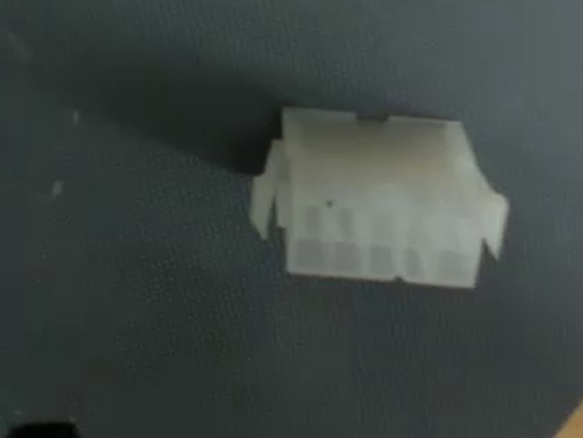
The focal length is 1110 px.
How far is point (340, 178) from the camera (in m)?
0.130
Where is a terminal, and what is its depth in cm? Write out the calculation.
Position in the image: (376, 200)
Edges: (251, 187), (509, 208)
Span in the image = √((509 - 251)² + (208 - 187)²) = 259 px
Physical span ≈ 3.1 cm
Distance from the camera = focal length · physical span / span in the image = 1110 · 3.1 / 259 = 13.3 cm
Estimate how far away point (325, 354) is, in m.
0.161
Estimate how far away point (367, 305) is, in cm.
15.8
